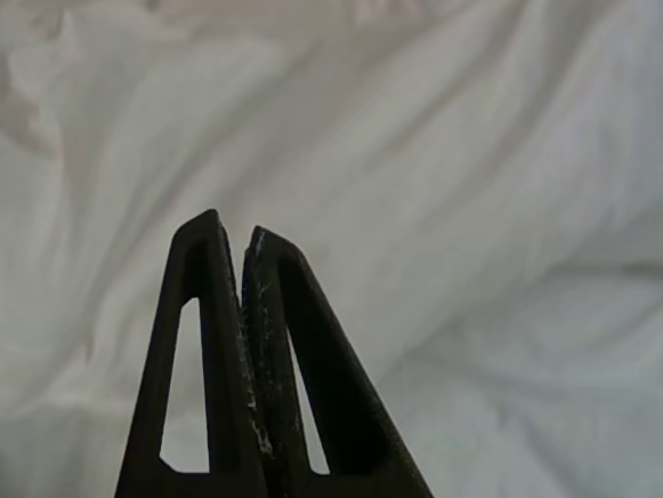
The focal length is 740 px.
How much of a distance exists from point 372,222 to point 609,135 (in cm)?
17.9

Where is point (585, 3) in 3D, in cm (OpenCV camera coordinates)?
(14.7, -14.5, 48.4)

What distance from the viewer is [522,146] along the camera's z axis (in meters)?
0.393

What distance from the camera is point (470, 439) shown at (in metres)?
0.418

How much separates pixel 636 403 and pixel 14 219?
0.355 m

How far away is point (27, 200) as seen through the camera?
0.298 m

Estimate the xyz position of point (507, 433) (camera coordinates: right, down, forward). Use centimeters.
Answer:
(9.3, 10.1, 42.6)

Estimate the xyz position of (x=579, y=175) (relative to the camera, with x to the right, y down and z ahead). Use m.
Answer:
(0.124, -0.037, 0.416)

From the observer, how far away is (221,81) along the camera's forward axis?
0.385m

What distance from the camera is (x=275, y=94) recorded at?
0.375 m

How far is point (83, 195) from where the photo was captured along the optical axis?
31.2 cm

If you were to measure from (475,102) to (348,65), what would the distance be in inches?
2.60

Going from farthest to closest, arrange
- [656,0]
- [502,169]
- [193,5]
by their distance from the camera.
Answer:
[193,5], [656,0], [502,169]

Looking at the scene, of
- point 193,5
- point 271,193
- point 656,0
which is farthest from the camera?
point 193,5

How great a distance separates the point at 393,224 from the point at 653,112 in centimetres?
21.0

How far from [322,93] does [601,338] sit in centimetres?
24.5

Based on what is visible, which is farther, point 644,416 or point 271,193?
point 644,416

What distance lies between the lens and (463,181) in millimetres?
362

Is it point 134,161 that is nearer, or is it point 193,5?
point 134,161

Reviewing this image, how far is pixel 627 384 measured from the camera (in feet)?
1.526

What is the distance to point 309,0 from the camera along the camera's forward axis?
79.1cm

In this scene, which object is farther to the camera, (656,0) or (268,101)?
(656,0)

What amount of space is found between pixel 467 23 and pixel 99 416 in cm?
31.9
